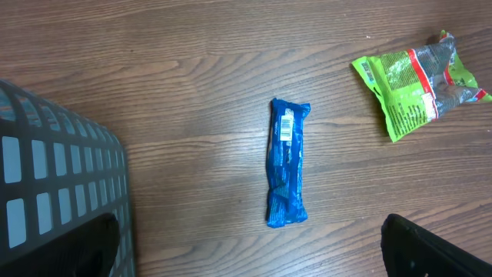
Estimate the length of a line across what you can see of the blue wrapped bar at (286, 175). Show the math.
Physical size: about 18.2 cm
Edges: (285, 224), (289, 102)
Size in pixels = sqrt((289 - 285)^2 + (224 - 102)^2) = 122 px
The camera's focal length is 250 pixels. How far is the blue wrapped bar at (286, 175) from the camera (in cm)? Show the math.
Depth = focal length * physical size / size in pixels = 250 * 18.2 / 122 = 37.3 cm
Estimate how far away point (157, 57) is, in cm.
39.2
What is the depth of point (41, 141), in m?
0.173
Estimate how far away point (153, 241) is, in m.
0.376
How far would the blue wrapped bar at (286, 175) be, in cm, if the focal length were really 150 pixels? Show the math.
Depth = focal length * physical size / size in pixels = 150 * 18.2 / 122 = 22.4 cm
